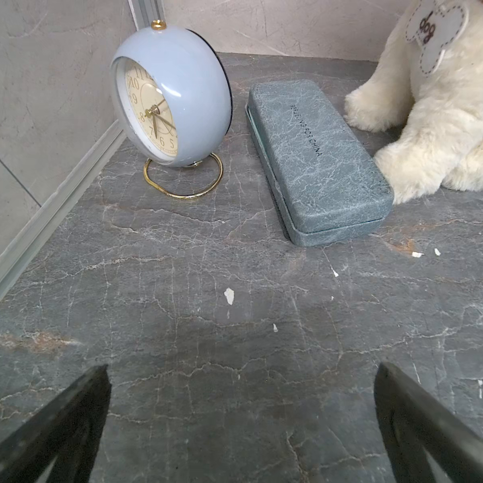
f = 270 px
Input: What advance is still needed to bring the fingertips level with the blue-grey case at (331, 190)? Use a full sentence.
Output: Along the tool axis, the blue-grey case at (331, 190) sits beyond the tool tip by 108 mm.
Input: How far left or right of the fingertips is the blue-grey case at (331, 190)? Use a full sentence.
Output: The lateral move that lines the hand up with the blue-grey case at (331, 190) is 60 mm right.
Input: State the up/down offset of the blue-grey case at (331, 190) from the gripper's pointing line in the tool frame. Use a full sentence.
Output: In the eye-in-hand camera, the up/down gap between the gripper's aim and the blue-grey case at (331, 190) is 30 mm up.
